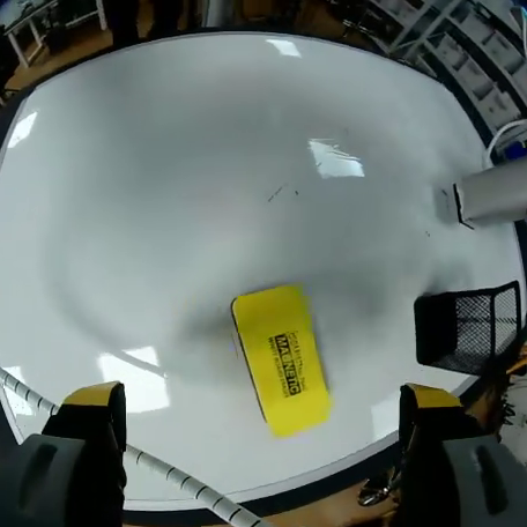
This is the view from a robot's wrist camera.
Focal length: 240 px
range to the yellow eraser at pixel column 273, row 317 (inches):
6.4
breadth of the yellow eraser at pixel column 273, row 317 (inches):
1.9
